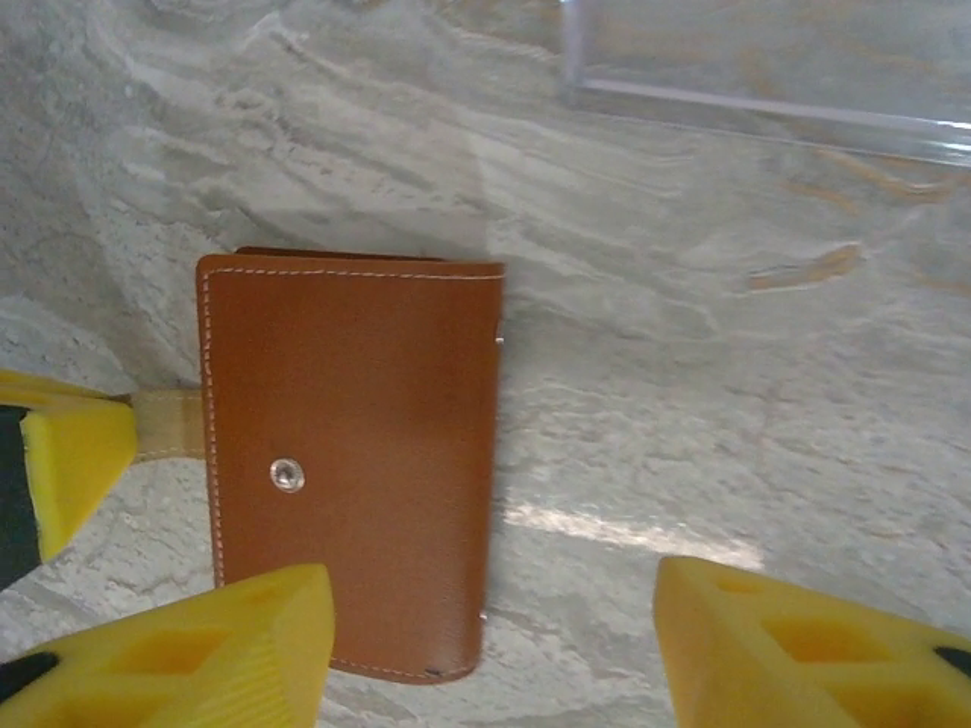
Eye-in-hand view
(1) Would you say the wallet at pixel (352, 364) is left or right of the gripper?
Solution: Confirmed: left.
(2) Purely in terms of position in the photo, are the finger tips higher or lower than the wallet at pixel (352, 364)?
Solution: The finger tips are lower in the photo.
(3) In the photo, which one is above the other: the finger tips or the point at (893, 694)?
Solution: In the photo, the finger tips are above the point at (893, 694).
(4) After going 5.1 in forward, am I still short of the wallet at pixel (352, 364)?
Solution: no
